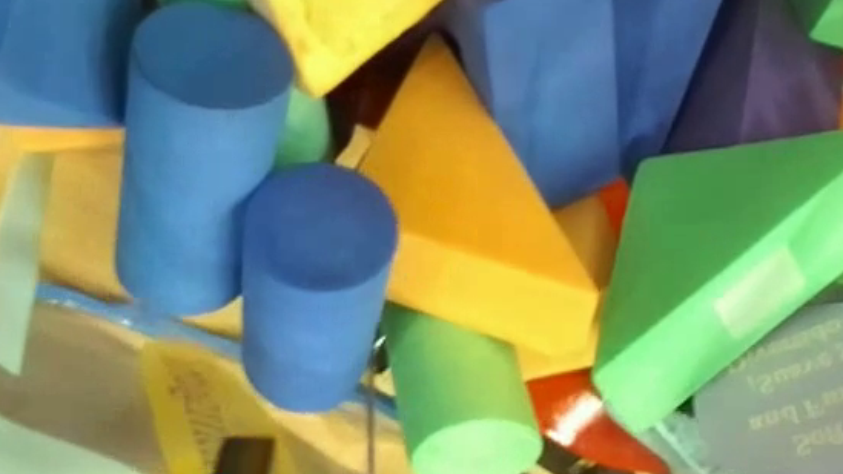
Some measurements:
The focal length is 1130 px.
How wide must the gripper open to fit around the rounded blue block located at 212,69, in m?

0.033 metres

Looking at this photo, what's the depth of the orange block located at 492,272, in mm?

293 millimetres

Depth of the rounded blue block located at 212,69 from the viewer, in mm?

260 millimetres

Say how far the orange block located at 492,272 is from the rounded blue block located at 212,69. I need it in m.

0.087 metres

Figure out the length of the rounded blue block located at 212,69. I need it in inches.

3.1 inches

